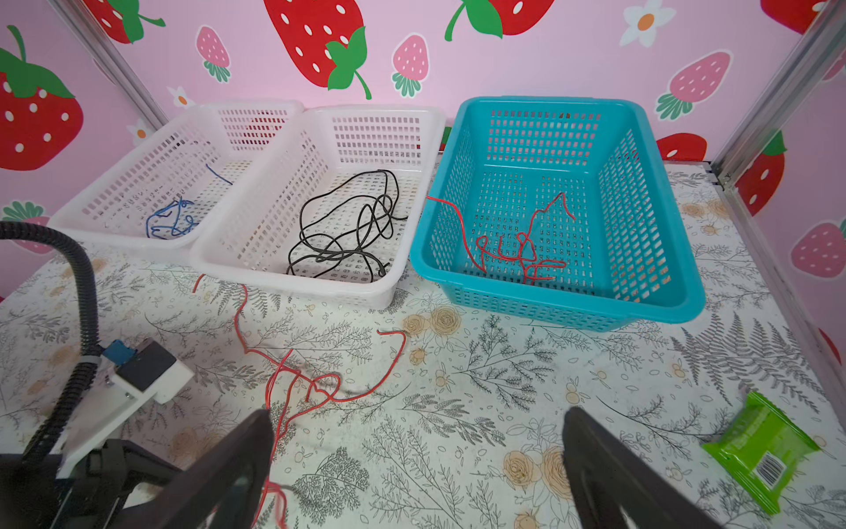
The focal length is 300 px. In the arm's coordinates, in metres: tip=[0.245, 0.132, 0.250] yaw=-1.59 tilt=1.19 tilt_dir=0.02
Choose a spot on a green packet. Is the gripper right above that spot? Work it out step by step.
Green packet: pixel (760, 449)
Going straight down, the gripper lands at: (445, 501)
Error right in the image ≈ 0.277 m
Error up in the image ≈ 0.032 m
Image right, in the arm's axes = (cos(yaw), sin(yaw)) = (cos(-1.59), sin(-1.59)) = (-0.019, -1.000)
Image up, in the arm's axes = (-sin(yaw), cos(yaw)) = (1.000, -0.019)
Move = error right × image right + error up × image up = 0.277 × (-0.019, -1.000) + 0.032 × (1.000, -0.019) = (0.027, -0.278) m
Target = tip + move = (0.245, 0.132) + (0.027, -0.278) = (0.272, -0.146) m
Distance to move = √(0.027² + (-0.278)²) = 0.279 m
Lined up (within 0.02 m)? 0.279 ≥ 0.02, so no
